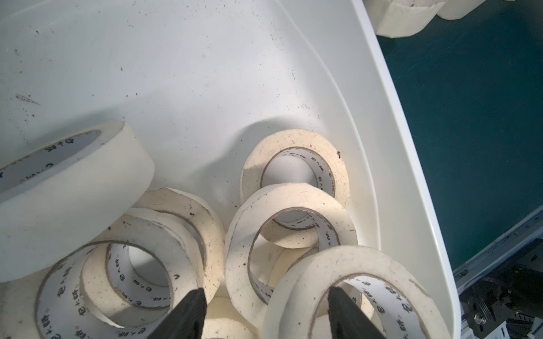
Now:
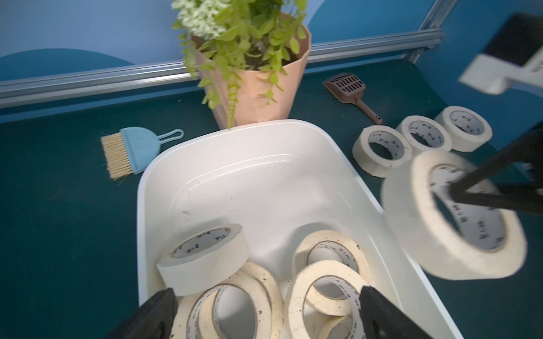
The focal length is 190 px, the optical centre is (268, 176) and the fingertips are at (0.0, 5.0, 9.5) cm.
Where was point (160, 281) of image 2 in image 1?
out of view
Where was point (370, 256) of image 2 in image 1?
[354, 167]
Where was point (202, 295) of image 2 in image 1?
[57, 267]
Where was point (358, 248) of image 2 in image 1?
[339, 157]
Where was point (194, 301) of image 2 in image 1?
[40, 280]
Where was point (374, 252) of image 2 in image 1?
[361, 160]
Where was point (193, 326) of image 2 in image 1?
[67, 302]
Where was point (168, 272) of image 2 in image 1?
out of view
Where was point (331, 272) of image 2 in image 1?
[296, 203]
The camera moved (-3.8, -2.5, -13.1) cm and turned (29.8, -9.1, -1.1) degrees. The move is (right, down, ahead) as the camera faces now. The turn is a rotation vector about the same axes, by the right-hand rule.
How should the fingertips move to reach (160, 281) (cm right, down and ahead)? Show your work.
Match in image 1: out of view, so can't triangulate
Depth by eye ≈ 23.4 cm
Right of the camera ≈ -13.4 cm
Down from the camera ≈ 12.0 cm
Offset = (right, down, depth) − fingertips = (-13.4, 12.0, 23.4) − (0.0, 5.0, 9.5) = (-13.4, 7.0, 13.9) cm
Would closing now pinch that exact spot? no
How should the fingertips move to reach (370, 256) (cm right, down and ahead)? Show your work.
Match in image 1: (354, 167)
Lens distortion: small
Corrected for the turn = (354, 167) rotated by (-29.8, 9.1, 1.1) degrees = (408, 281)
Shift in x = 408 − 370 = 38 px
Pixels from centre = 408 − 268 = 140 px
Depth = (focal length × move right − pixels from centre × move ahead) / shift = (190 × (-3.8) − 140 × (-13.1)) / 38 = (-722 − (-1834)) / 38 = 1112 / 38 = 29.3 cm
Right of the camera ≈ 15.8 cm
Down from the camera ≈ 11.5 cm
Offset = (right, down, depth) − fingertips = (15.8, 11.5, 29.3) − (0.0, 5.0, 9.5) = (15.8, 6.5, 19.8) cm
Would closing now pinch that exact spot? no
